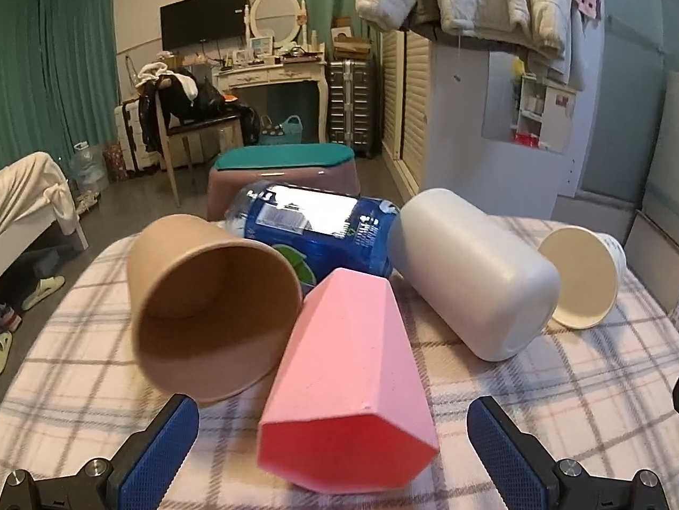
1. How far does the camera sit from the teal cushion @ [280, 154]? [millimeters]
666
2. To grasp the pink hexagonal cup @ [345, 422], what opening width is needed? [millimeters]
56
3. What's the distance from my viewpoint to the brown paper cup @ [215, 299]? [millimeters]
222
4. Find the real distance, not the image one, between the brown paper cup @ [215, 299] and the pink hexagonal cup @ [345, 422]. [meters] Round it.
0.16
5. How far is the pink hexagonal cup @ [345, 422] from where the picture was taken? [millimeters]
92
